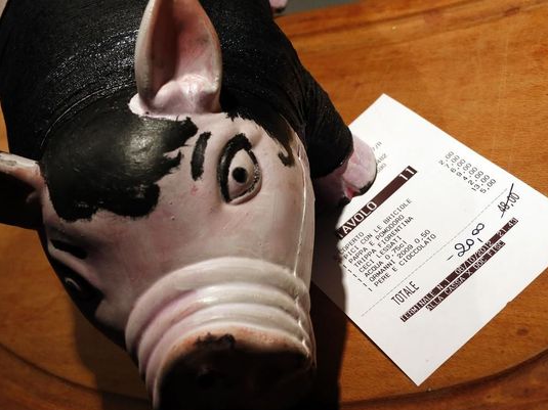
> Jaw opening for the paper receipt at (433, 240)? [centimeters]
7.8
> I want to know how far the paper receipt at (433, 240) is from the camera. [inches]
13.1
